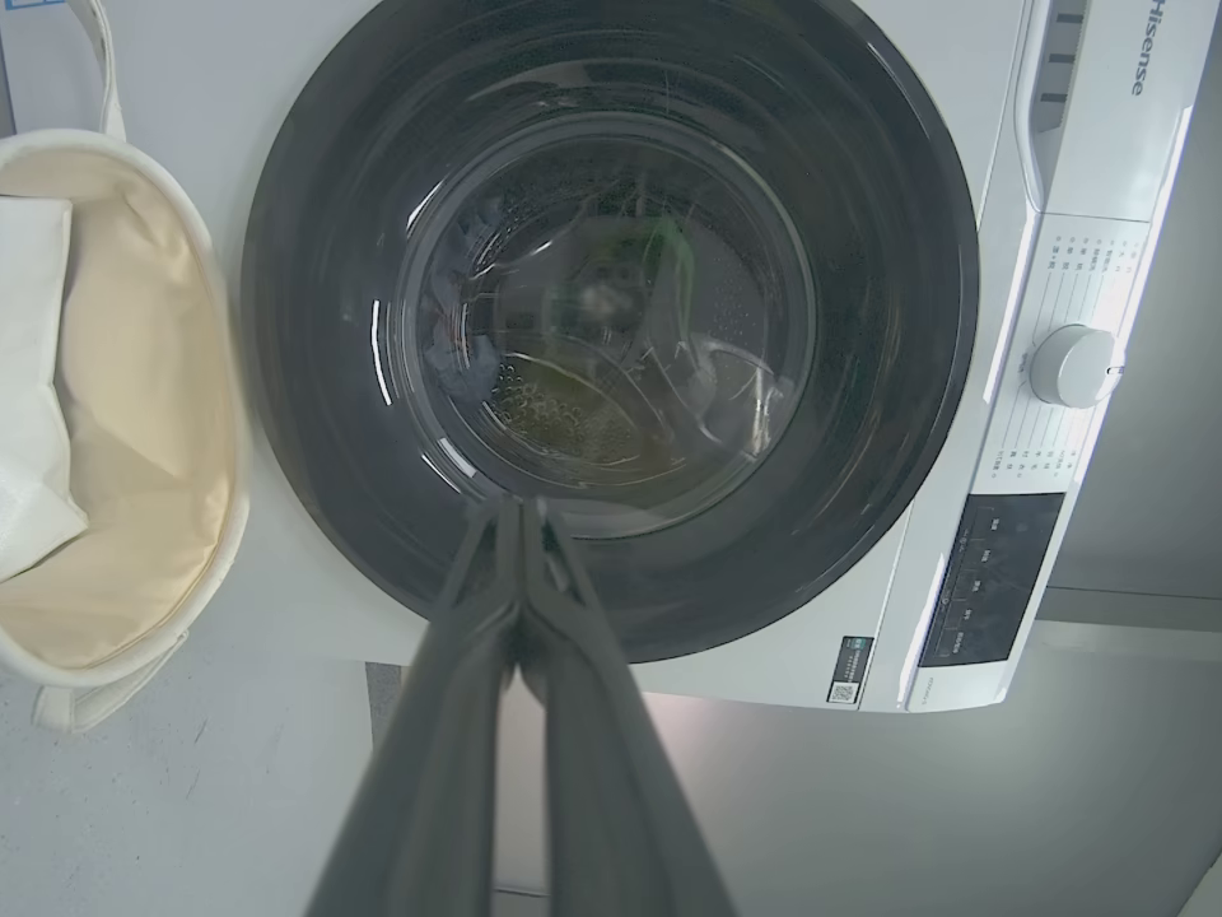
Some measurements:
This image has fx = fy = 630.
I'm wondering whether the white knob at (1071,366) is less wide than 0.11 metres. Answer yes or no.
yes
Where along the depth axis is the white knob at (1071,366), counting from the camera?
around 44 centimetres
